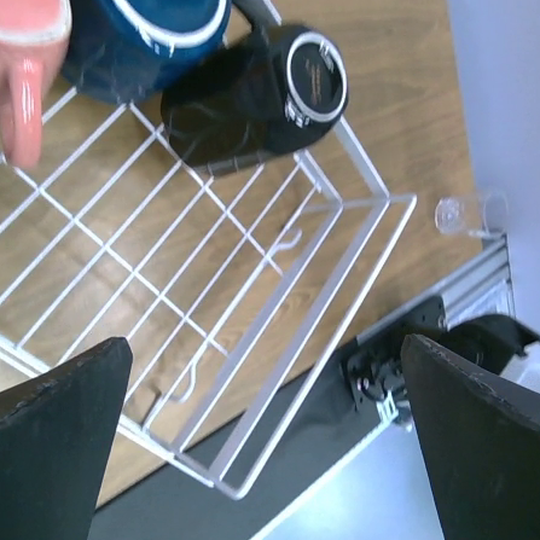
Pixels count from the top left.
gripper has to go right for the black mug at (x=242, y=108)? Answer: Nope.
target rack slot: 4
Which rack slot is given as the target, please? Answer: The target is rack slot 4.
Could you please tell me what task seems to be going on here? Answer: Handling mugs on a drying rack
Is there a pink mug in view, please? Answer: Yes, there is.
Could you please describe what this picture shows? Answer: A gripper's view looks down at a white wire rack holding upturned pink, blue and black mugs on a wood-look surface, with a clear glass off to the side.
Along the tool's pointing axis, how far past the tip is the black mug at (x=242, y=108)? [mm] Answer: 171 mm.
